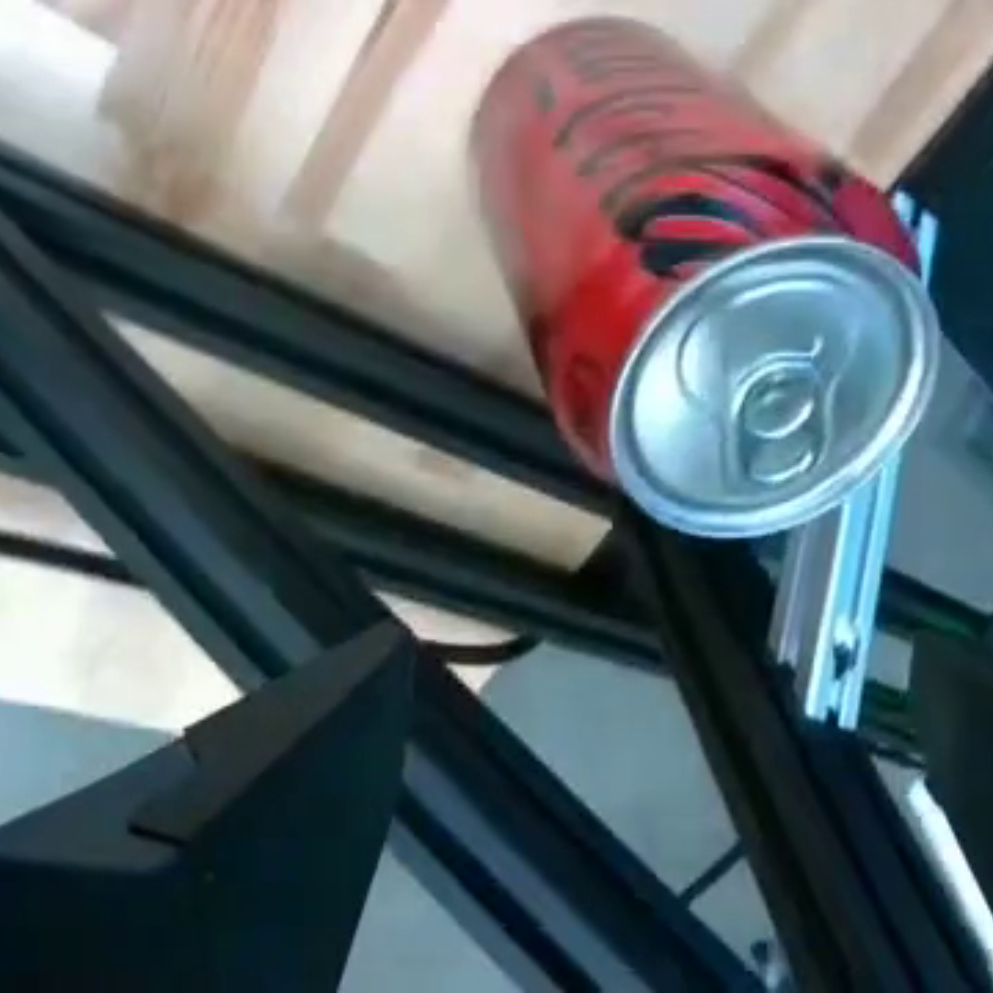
According to the camera on the gripper, do we move up or down to point at the red soda can located at column 707, row 307?
=> up
Which way must you shift to be aligned with the black frame rail located at column 186, row 525: left or right?
=> left
gripper pushed 0.8 inches where it points... still short of the red soda can located at column 707, row 307? (Y/N)
=> Y
Depth to the black frame rail located at column 186, row 525, please. Use inches.
=> 6.0 inches
Q: lateral offset of the red soda can located at column 707, row 307 from the end effector's fingertips. Use inches.
=> 0.4 inches to the right
